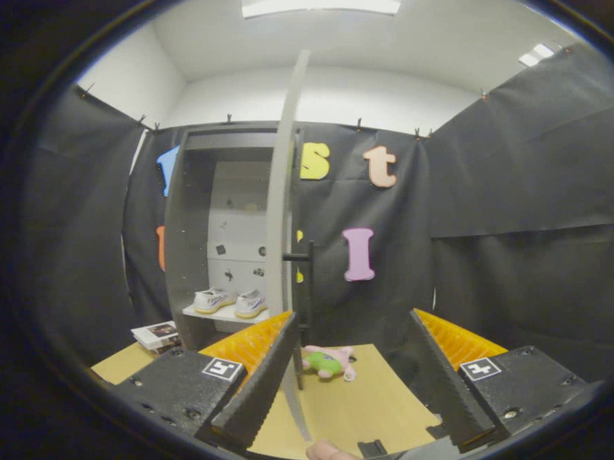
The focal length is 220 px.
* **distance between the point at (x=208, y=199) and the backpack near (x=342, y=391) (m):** No backpack in view.
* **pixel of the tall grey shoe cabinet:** (x=191, y=252)
